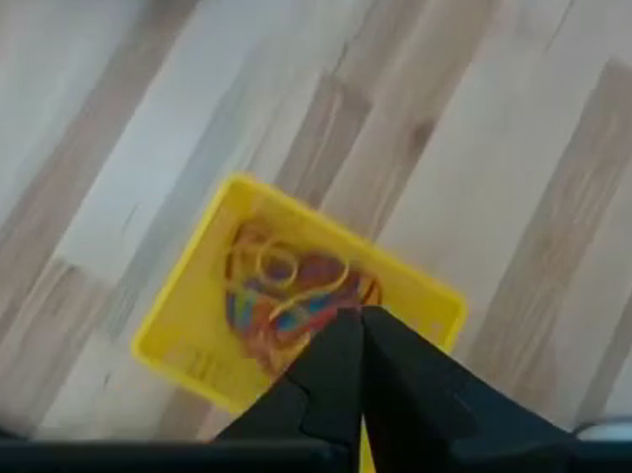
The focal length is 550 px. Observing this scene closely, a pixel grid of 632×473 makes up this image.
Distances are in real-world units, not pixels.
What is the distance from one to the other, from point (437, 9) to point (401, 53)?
0.040m

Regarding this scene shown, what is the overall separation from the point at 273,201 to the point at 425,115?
13.3 centimetres

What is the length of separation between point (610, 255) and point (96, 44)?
0.370m

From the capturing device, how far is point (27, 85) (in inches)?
13.18

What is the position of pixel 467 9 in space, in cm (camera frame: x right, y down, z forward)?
(10.4, -15.6, 37.3)

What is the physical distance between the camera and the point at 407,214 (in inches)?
14.24

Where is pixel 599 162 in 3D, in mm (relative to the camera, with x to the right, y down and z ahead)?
(198, -52, 380)

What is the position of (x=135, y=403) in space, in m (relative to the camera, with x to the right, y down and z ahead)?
(-0.111, 0.103, 0.335)

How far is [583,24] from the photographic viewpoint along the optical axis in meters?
0.383

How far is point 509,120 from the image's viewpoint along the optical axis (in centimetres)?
37.3

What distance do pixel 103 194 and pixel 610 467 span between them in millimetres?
341

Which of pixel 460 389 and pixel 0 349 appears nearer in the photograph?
pixel 460 389

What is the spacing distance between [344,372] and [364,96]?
30.9 centimetres

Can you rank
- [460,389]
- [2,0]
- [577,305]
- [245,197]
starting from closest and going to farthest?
[460,389]
[245,197]
[2,0]
[577,305]

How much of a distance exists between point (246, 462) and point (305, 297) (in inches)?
12.02

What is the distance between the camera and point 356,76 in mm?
361

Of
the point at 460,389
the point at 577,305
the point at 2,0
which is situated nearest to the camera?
the point at 460,389

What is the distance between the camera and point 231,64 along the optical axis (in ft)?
1.152

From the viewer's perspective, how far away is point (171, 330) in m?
0.316

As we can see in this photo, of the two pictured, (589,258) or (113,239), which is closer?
(113,239)

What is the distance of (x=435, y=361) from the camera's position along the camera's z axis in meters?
0.080

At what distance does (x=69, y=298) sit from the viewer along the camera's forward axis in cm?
33.3
